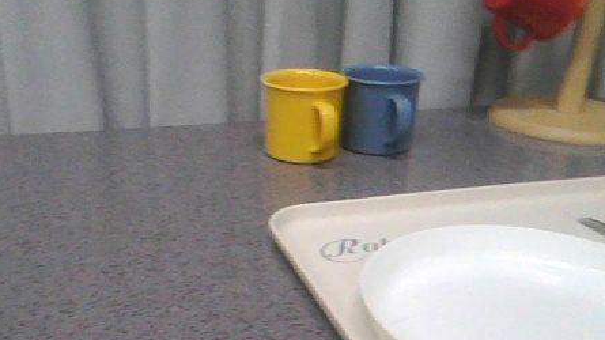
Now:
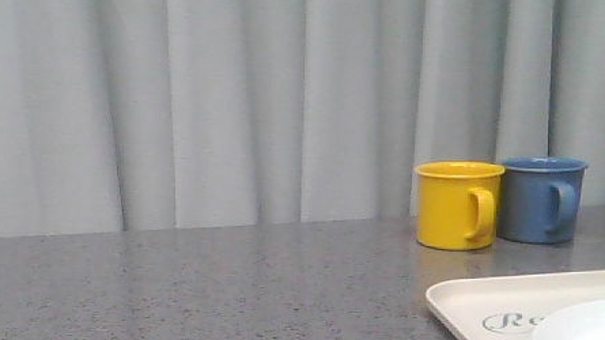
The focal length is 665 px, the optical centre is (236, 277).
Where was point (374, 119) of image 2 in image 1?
[223, 16]
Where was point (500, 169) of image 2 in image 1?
[343, 80]
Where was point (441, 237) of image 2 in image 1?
[288, 150]
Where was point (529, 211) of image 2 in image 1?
[370, 123]
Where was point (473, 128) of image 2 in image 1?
[322, 29]
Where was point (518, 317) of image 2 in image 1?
[353, 243]
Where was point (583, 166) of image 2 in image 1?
[419, 78]
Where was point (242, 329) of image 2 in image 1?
[87, 265]
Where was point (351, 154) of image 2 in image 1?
[200, 55]
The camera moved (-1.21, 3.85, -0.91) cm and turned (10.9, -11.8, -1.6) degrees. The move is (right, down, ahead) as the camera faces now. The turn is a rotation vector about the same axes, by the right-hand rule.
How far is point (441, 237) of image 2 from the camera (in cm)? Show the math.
In image 1: (288, 150)
Lens distortion: small
Without the rotation = (288, 150) rotated by (-10.9, 11.8, 1.6) degrees = (430, 280)
Parallax in y = 280 - 237 = 43 px
Pixels from centre = 280 - 277 = 3 px
Depth = (focal length * move down - pixels from centre * move ahead) / parallax = (665 * 3.85 - 3 * (-0.91)) / 43 = (2560.25 - (-2.73)) / 43 = 2562.98 / 43 = 59.6 cm
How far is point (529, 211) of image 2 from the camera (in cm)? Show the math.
In image 1: (370, 123)
Lens distortion: small
Without the rotation = (370, 123) rotated by (-10.9, 11.8, 1.6) degrees = (518, 253)
Parallax in y = 253 - 211 = 42 px
Pixels from centre = 253 - 277 = -24 px
Depth = (focal length * move down - pixels from centre * move ahead) / parallax = (665 * 3.85 - (-24) * (-0.91)) / 42 = (2560.25 - 21.84) / 42 = 2538.41 / 42 = 60.4 cm
